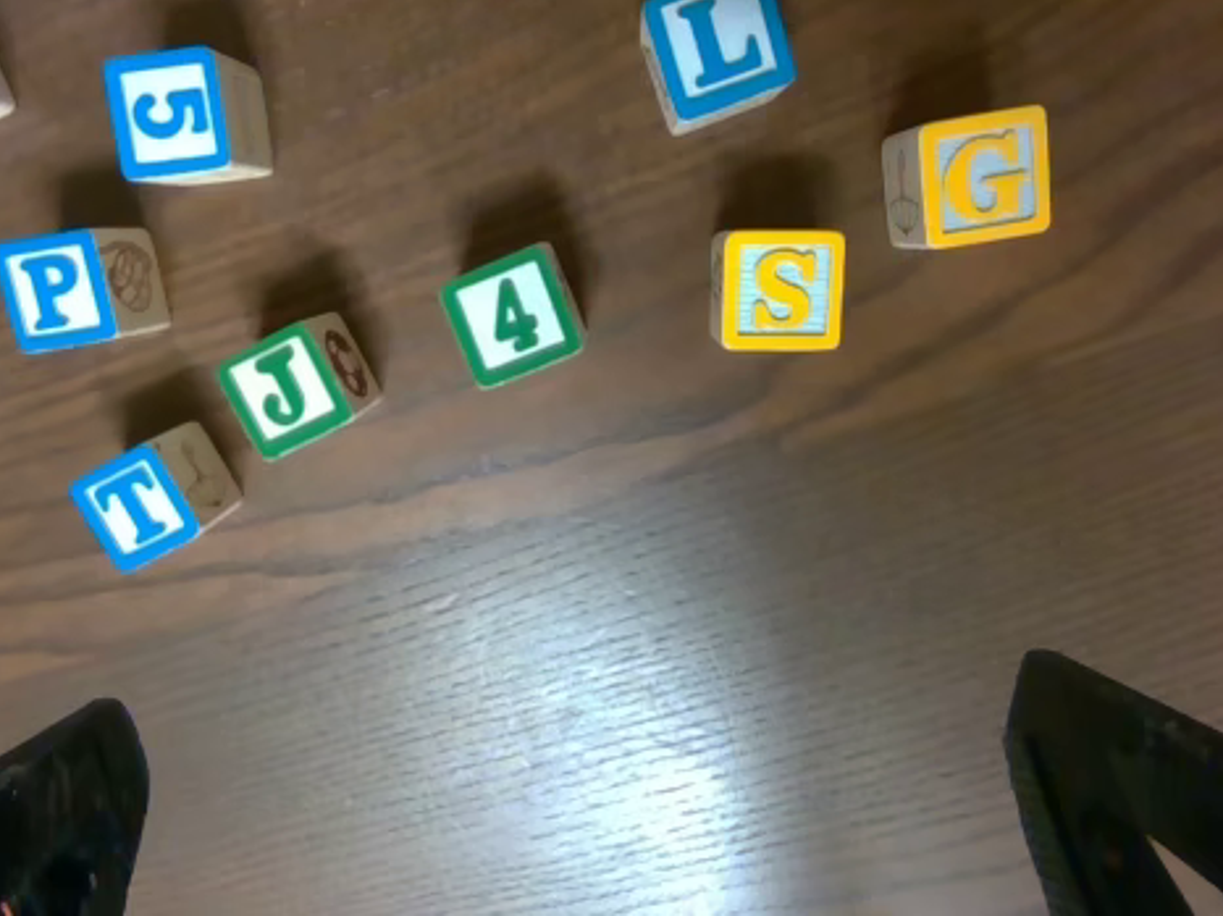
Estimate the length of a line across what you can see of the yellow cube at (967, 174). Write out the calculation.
Actual size ≈ 3.0 cm
Edges: (959, 119), (977, 243)
Apparent size = √((977 - 959)² + (243 - 119)²) = 125 px
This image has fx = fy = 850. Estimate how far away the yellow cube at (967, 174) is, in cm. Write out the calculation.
Depth = focal length × actual size / apparent size = 850 × 3.0 / 125 = 20.4 cm
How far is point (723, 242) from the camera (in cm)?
21.6
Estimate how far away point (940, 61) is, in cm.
22.8
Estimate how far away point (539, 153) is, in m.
0.241
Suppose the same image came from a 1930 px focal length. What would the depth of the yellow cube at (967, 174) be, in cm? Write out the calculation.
Depth = focal length × actual size / apparent size = 1930 × 3.0 / 125 = 46.3 cm
